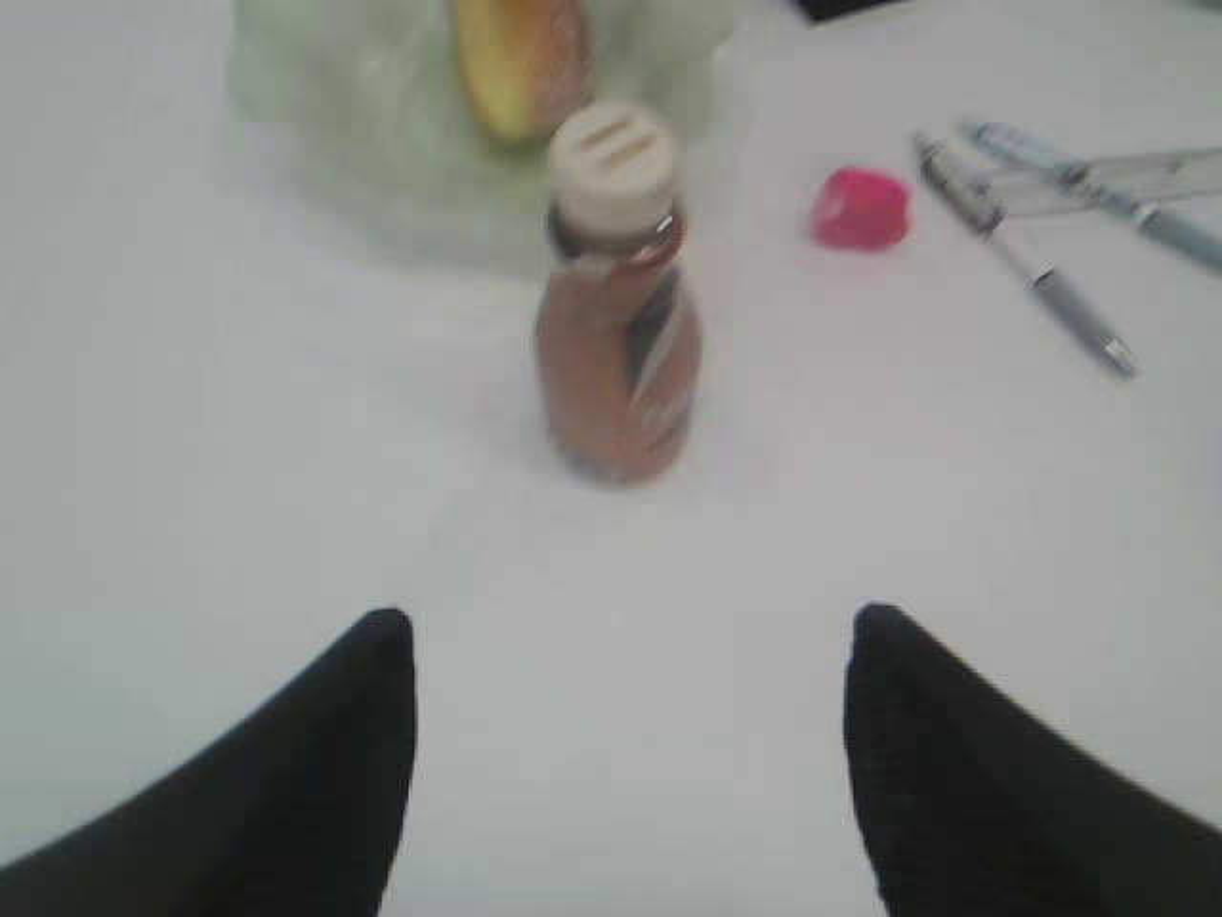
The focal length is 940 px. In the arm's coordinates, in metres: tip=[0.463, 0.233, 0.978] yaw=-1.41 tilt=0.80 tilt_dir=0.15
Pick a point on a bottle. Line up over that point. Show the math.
Bottle: at (617, 333)
Spot straight below the gripper: (610, 792)
Error right in the picture ~ 0.000 m
Error up in the picture ~ 0.121 m
Picture right, in the arm's axes = (cos(yaw), sin(yaw)) = (cos(-1.41), sin(-1.41)) = (0.160, -0.987)
Picture up, in the arm's axes = (-sin(yaw), cos(yaw)) = (0.987, 0.160)
Move = error right * picture right + error up * picture up = 0.000 * (0.160, -0.987) + 0.121 * (0.987, 0.160) = (0.119, 0.019) m
Target = tip + move = (0.463, 0.233) + (0.119, 0.019) = (0.582, 0.252) m
Distance to move = sqrt(0.119**2 + 0.019**2) = 0.121 m
Lined up before the move (within 0.02 m)? 0.121 >= 0.02, so no
